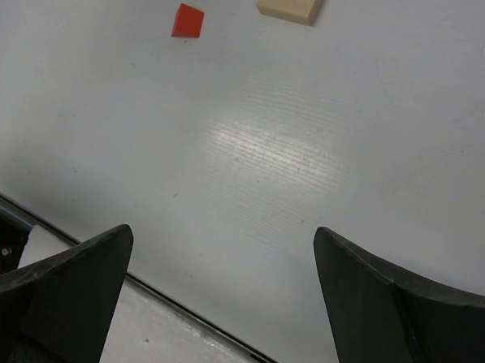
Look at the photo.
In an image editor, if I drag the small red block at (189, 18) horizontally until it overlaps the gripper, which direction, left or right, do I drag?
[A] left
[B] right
[B]
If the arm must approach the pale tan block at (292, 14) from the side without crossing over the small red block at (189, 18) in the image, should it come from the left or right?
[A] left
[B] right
[B]
